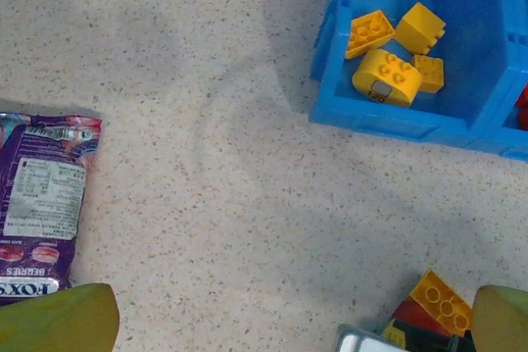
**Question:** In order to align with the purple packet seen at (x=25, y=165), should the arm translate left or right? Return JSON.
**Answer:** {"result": "left"}

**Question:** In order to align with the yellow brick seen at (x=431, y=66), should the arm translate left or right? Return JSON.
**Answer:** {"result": "right"}

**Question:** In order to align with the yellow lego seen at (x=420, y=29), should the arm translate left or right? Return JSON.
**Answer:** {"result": "right"}

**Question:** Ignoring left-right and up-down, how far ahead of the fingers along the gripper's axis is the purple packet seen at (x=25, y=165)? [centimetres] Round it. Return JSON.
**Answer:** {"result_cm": 20}

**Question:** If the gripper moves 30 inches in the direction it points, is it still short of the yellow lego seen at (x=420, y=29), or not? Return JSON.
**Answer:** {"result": false}

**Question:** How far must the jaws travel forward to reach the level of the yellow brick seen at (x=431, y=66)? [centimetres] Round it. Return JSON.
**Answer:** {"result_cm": 35}

